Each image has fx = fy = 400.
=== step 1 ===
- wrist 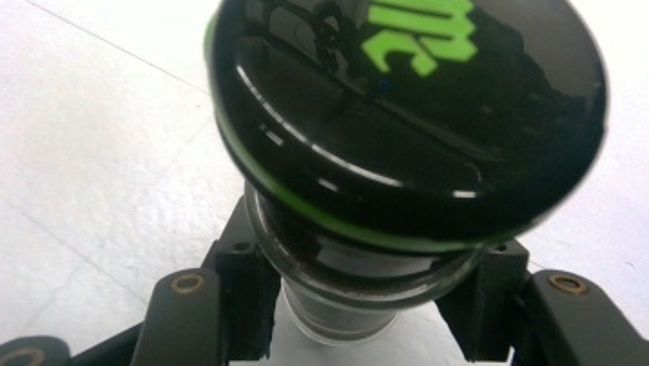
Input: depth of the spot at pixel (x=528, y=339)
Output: 6.8cm.
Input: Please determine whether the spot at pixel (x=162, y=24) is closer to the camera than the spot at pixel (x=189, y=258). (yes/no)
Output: No.
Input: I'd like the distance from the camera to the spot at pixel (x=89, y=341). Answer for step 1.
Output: 14.3cm.
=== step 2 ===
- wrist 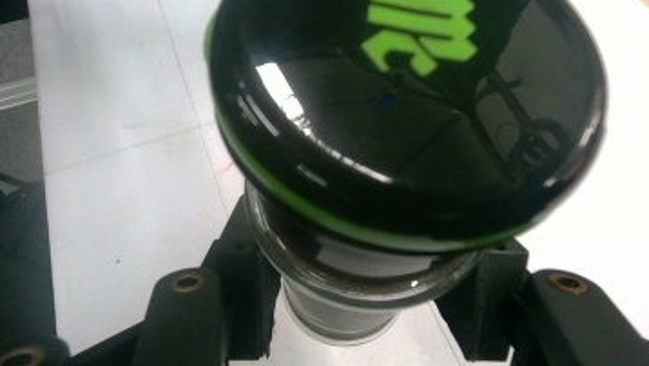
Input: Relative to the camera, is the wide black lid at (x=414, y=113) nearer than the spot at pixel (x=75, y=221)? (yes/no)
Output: Yes.
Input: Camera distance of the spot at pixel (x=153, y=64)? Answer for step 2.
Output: 30.9cm.
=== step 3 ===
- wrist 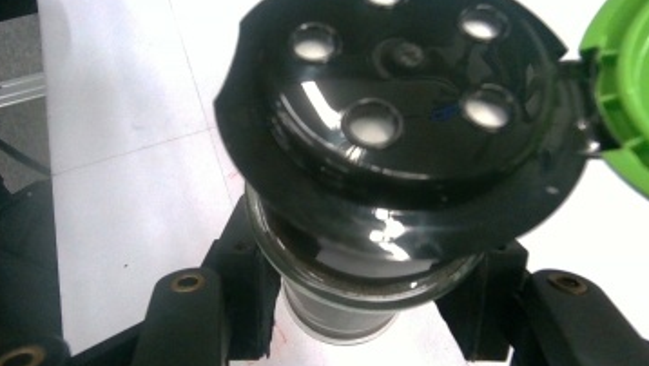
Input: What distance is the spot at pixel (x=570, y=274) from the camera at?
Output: 7.2cm.
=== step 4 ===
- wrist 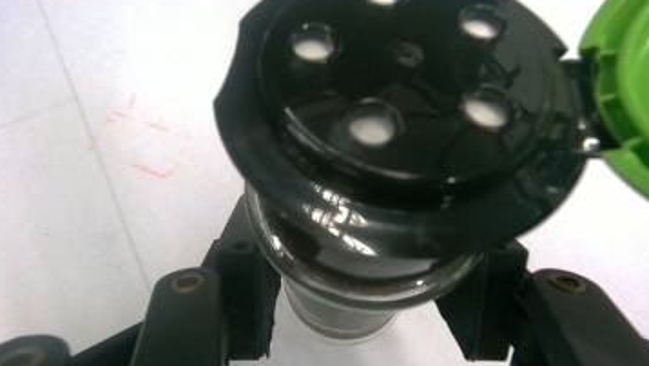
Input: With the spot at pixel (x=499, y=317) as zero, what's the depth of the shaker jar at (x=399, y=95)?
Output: -2.2cm.
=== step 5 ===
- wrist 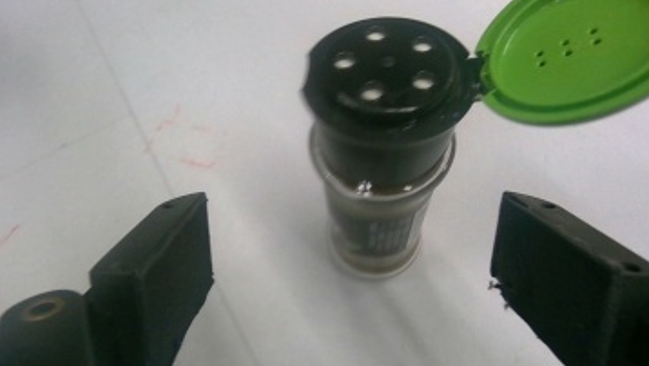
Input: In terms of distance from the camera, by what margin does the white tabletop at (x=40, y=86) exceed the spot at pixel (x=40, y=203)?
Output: 4.6cm.
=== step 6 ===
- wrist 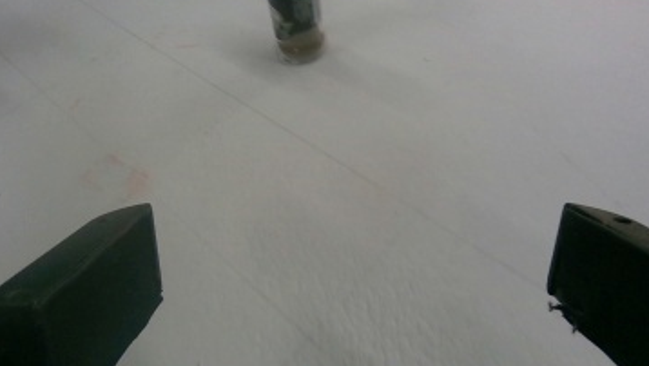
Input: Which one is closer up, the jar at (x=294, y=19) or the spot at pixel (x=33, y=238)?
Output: The spot at pixel (x=33, y=238).
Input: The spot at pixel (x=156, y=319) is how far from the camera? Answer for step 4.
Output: 6.0cm.
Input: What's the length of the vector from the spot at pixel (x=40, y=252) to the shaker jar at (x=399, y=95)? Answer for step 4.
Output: 17.3cm.
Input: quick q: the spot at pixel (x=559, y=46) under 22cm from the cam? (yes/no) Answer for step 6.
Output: No.
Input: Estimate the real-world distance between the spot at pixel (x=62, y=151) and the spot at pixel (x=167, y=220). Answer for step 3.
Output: 9.5cm.
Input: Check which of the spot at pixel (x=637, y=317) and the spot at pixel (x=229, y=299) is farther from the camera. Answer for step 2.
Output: The spot at pixel (x=637, y=317).
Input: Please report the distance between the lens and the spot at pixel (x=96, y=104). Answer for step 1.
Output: 19.4cm.
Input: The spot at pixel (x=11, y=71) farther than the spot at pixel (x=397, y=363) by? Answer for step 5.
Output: 10.7cm.
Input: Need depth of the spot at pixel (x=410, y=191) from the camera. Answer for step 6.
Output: 23.6cm.
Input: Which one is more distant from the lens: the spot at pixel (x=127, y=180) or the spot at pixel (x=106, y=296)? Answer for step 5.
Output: The spot at pixel (x=127, y=180).
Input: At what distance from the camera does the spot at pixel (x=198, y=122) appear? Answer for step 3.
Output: 27.9cm.
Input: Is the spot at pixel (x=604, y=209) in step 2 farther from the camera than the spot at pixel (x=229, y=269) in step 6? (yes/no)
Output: Yes.
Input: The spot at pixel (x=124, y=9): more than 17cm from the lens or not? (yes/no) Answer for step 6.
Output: Yes.
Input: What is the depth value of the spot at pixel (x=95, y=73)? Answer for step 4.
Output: 20.3cm.
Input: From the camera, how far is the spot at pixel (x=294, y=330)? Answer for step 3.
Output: 21.3cm.
